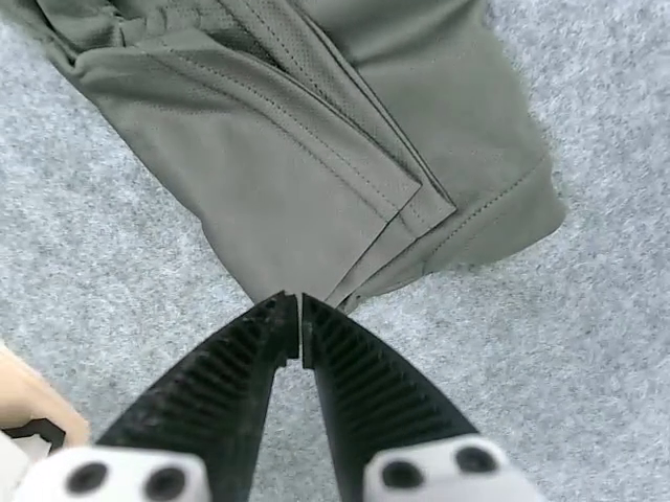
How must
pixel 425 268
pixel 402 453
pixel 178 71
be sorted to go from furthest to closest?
pixel 425 268 > pixel 178 71 > pixel 402 453

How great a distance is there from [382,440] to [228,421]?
0.028 m

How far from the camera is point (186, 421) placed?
86 millimetres

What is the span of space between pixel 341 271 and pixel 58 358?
141 millimetres

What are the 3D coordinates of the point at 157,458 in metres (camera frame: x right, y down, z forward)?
(-0.027, 0.033, 0.074)

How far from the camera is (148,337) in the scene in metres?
0.224

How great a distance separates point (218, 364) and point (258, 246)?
0.108 m

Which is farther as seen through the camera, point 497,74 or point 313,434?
point 313,434

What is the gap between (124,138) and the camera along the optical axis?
0.609ft

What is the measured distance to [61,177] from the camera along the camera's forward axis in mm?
192

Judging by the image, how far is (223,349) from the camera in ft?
0.350

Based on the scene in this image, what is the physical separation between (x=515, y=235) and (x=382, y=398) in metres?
0.138

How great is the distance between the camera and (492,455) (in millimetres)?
77

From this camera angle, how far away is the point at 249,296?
215mm

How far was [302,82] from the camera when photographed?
18.1cm

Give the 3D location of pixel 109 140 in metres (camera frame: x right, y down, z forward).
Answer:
(-0.086, -0.041, 0.187)

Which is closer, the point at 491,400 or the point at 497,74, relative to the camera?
the point at 497,74

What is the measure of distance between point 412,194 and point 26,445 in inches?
8.95

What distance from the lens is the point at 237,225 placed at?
7.97 inches

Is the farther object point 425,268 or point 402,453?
point 425,268

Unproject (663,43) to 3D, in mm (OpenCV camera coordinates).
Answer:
(128, -77, 182)

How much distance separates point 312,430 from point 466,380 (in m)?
0.084

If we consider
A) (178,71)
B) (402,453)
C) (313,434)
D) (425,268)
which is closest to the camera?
(402,453)
